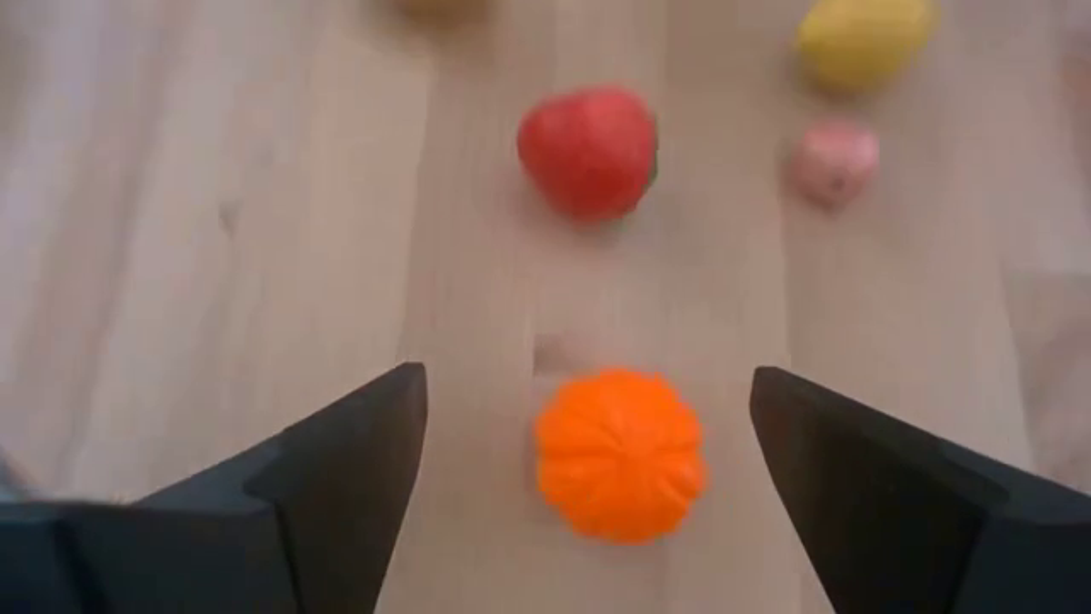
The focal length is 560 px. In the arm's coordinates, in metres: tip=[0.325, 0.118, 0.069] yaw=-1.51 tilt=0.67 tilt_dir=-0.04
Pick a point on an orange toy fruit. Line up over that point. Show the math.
Orange toy fruit: pixel (616, 428)
Going straight down, the gripper lands at: (564, 423)
Gap right in the image ≈ 0.014 m
Gap up in the image ≈ -0.002 m
Image right, in the arm's axes = (cos(yaw), sin(yaw)) = (cos(-1.51), sin(-1.51)) = (0.061, -0.998)
Image up, in the arm's axes = (-sin(yaw), cos(yaw)) = (0.998, 0.061)
Move = gap right * image right + gap up * image up = 0.014 * (0.061, -0.998) + (-0.002) * (0.998, 0.061) = (-0.001, -0.014) m
Goal = tip + move = (0.325, 0.118) + (-0.001, -0.014) = (0.324, 0.104) m
Length of the move = sqrt((-0.001)^2 + (-0.014)^2) = 0.014 m
Already lined up (within 0.02 m)? 0.014 < 0.02, so yes
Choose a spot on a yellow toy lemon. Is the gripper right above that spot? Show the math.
Yellow toy lemon: pixel (861, 34)
Going straight down, the gripper lands at: (564, 423)
Gap right in the image ≈ 0.113 m
Gap up in the image ≈ 0.143 m
Image right, in the arm's axes = (cos(yaw), sin(yaw)) = (cos(-1.51), sin(-1.51)) = (0.061, -0.998)
Image up, in the arm's axes = (-sin(yaw), cos(yaw)) = (0.998, 0.061)
Move = gap right * image right + gap up * image up = 0.113 * (0.061, -0.998) + 0.143 * (0.998, 0.061) = (0.150, -0.104) m
Goal = tip + move = (0.325, 0.118) + (0.150, -0.104) = (0.475, 0.014) m
Length of the move = sqrt(0.150^2 + (-0.104)^2) = 0.183 m
Lined up (within 0.02 m)? 0.183 >= 0.02, so no
